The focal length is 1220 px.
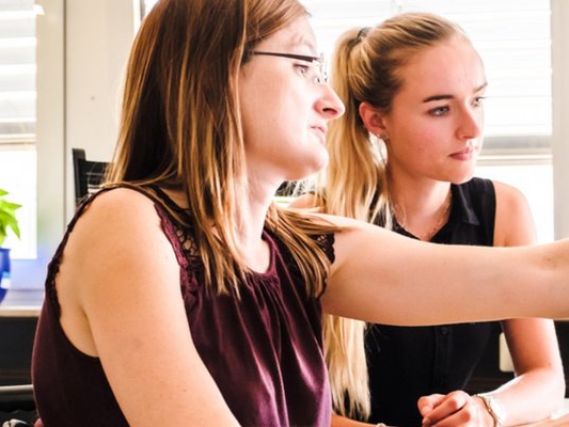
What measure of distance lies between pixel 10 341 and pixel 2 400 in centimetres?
120

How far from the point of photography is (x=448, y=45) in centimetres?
191

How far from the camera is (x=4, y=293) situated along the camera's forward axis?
3330 mm

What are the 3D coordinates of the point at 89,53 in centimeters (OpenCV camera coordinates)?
(-52, -43, 332)

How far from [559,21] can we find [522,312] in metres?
1.74

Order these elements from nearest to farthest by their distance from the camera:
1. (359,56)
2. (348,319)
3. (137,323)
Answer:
1. (137,323)
2. (348,319)
3. (359,56)

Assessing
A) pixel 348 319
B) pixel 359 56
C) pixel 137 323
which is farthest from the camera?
pixel 359 56

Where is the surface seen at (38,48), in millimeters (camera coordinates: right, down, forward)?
(-654, -443, 3352)

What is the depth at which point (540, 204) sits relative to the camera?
9.89 ft

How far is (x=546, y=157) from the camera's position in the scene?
3017 mm

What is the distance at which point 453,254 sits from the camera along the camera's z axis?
52.8 inches

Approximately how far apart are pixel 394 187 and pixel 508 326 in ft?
0.98

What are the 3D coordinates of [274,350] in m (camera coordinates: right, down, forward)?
(-0.01, 0.14, 1.26)

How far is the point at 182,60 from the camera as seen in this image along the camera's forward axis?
120 centimetres

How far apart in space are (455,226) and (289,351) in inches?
29.3

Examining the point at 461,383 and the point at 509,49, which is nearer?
the point at 461,383

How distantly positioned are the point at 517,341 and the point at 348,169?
395 mm

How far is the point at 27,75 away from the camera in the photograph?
343 centimetres

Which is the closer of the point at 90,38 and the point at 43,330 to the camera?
the point at 43,330

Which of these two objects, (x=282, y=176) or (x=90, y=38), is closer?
(x=282, y=176)

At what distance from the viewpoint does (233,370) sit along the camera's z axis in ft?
3.92

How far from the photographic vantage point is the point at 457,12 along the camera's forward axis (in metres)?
3.06

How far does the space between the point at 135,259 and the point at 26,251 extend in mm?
2438
